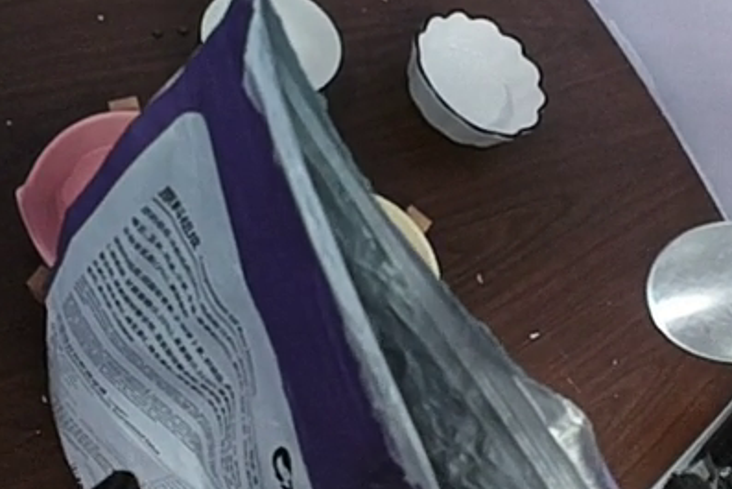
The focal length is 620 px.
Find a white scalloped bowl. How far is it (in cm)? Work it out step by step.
Pixel: (476, 89)
Edge pixels: (416, 41), (533, 124)
Apparent size = √((533 - 416)² + (124 - 41)²) = 143 px
Physical size ≈ 13.2 cm
Distance from the camera = focal length · physical size / apparent size = 620 · 13.2 / 143 = 57.2 cm
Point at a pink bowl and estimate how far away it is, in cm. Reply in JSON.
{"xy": [70, 159], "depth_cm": 36.8}
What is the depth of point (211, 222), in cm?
14.4
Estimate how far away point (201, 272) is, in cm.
15.0
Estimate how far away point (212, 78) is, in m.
0.138
